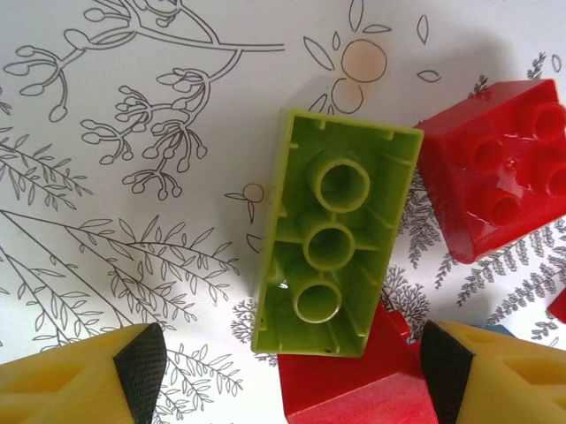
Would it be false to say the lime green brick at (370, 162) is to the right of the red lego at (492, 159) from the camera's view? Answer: Yes
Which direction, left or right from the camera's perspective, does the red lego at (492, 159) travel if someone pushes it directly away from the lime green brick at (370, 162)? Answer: Right
